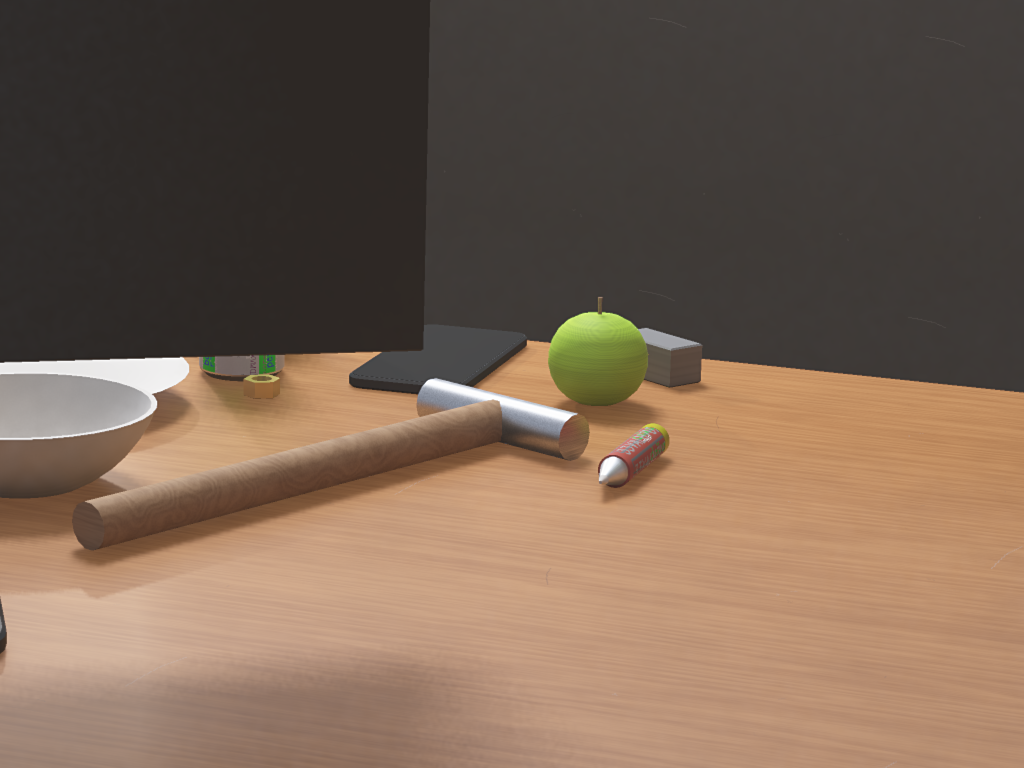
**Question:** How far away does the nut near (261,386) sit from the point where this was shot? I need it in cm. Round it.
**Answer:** 172

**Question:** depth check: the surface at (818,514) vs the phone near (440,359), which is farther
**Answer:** phone near (440,359)

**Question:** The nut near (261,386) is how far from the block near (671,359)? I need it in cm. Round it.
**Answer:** 26

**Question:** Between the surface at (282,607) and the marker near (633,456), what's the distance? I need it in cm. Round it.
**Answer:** 29

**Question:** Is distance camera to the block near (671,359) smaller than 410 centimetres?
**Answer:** Yes

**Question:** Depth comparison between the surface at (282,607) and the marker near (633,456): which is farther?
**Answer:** marker near (633,456)

